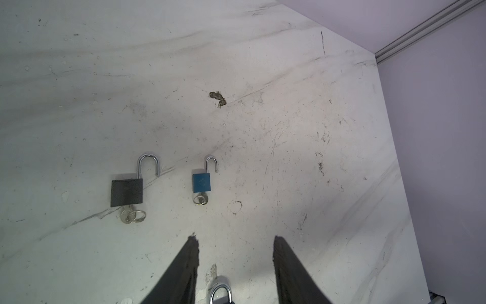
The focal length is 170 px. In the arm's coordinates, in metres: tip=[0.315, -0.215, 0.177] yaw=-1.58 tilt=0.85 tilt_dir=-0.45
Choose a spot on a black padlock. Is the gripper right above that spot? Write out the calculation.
Black padlock: at (126, 192)
Going straight down, the gripper lands at: (185, 222)
Gap right in the image ~ -0.071 m
Gap up in the image ~ 0.035 m
Image right, in the arm's axes = (cos(yaw), sin(yaw)) = (cos(-1.58), sin(-1.58)) = (-0.009, -1.000)
Image up, in the arm's axes = (-sin(yaw), cos(yaw)) = (1.000, -0.009)
Move = gap right * image right + gap up * image up = -0.071 * (-0.009, -1.000) + 0.035 * (1.000, -0.009) = (0.036, 0.071) m
New position = tip + move = (0.315, -0.215) + (0.036, 0.071) = (0.351, -0.144) m
Distance to move = sqrt(0.036**2 + 0.071**2) = 0.080 m
Lined up (within 0.02 m)? 0.080 >= 0.02, so no
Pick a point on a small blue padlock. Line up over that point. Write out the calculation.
Small blue padlock: at (201, 182)
Going straight down, the gripper lands at: (185, 222)
Gap right in the image ~ 0.017 m
Gap up in the image ~ 0.050 m
Image right, in the arm's axes = (cos(yaw), sin(yaw)) = (cos(-1.58), sin(-1.58)) = (-0.009, -1.000)
Image up, in the arm's axes = (-sin(yaw), cos(yaw)) = (1.000, -0.009)
Move = gap right * image right + gap up * image up = 0.017 * (-0.009, -1.000) + 0.050 * (1.000, -0.009) = (0.050, -0.017) m
New position = tip + move = (0.315, -0.215) + (0.050, -0.017) = (0.365, -0.232) m
Distance to move = sqrt(0.050**2 + (-0.017)**2) = 0.053 m
Lined up to begin with (within 0.02 m)? 0.053 >= 0.02, so no
